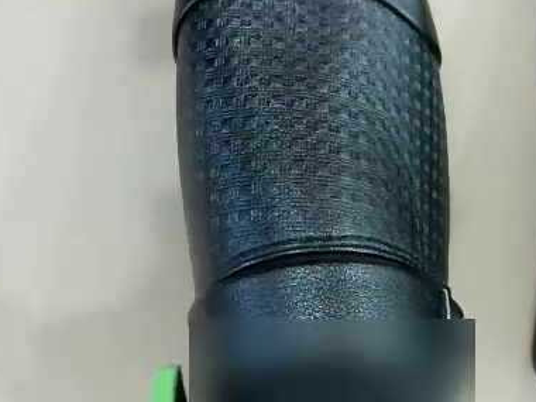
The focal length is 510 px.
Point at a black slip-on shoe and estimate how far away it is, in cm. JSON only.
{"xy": [313, 144], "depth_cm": 11.6}
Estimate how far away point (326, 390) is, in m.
0.09
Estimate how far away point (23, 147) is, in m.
0.18
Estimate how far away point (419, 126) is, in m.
0.12
